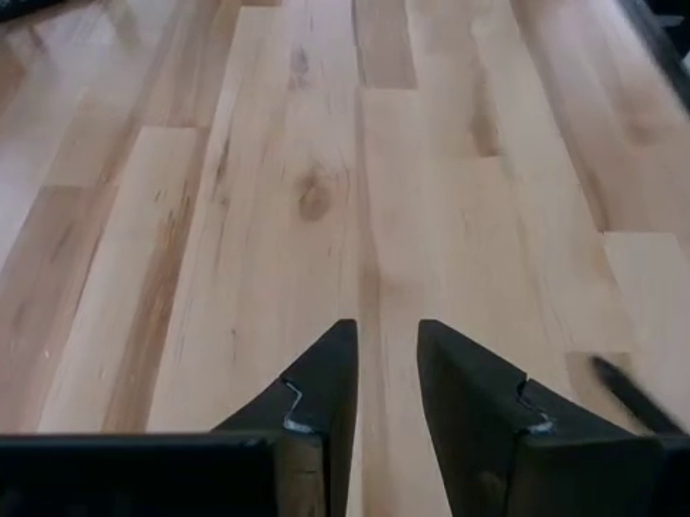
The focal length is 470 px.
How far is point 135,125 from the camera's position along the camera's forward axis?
295mm

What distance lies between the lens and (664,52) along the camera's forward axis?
35.3 centimetres

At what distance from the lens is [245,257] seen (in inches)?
9.51

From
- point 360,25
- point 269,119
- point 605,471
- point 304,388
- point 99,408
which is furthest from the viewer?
point 360,25

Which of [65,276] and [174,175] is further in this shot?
[174,175]

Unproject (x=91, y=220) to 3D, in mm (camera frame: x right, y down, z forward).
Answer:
(-137, -21, 253)

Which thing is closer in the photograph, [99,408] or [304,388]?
[304,388]

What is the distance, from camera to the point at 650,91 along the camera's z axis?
12.83 inches

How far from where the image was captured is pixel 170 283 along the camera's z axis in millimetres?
233

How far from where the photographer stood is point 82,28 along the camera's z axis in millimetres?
354

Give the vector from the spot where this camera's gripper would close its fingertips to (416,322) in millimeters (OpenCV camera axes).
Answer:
(22, 11, 114)

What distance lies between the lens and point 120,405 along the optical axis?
19.9 cm

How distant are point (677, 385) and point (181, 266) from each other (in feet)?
0.80

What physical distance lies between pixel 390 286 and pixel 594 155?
0.541 feet

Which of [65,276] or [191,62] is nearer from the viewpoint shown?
[65,276]

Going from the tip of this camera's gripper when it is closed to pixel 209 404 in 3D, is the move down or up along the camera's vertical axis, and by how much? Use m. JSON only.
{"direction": "down", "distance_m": 0.043}

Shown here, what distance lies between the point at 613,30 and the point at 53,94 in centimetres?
42.0

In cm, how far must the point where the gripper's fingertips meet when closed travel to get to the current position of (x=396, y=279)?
12.8

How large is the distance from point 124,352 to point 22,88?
220 millimetres

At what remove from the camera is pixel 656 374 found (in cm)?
21.0

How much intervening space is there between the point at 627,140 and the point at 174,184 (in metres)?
0.28

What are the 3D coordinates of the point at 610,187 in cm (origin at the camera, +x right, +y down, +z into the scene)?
(15.9, -4.3, 27.4)

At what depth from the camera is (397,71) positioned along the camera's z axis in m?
0.33

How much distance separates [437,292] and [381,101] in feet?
0.49

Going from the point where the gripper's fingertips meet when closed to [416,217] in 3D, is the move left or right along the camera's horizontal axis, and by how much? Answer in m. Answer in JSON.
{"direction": "right", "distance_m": 0.027}

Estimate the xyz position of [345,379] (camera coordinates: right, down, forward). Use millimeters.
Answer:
(0, 20, 75)

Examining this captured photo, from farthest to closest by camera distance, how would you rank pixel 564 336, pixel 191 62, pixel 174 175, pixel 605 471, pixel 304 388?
pixel 191 62 → pixel 174 175 → pixel 564 336 → pixel 304 388 → pixel 605 471
